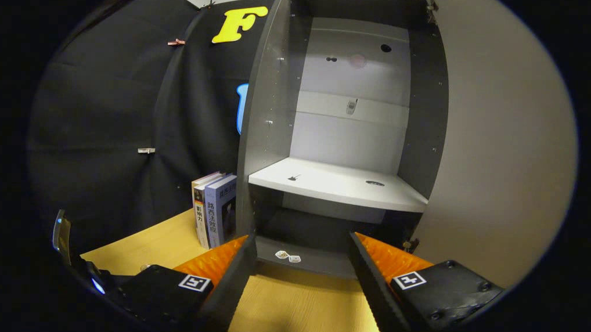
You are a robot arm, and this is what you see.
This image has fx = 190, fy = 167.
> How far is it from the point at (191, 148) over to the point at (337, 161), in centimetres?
Approx. 66.1 cm.
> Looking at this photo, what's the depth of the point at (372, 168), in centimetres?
Approx. 52.6 cm.
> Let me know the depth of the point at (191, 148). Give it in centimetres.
Approx. 77.5 cm.
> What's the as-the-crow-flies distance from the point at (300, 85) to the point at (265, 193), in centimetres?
Approx. 37.8 cm.
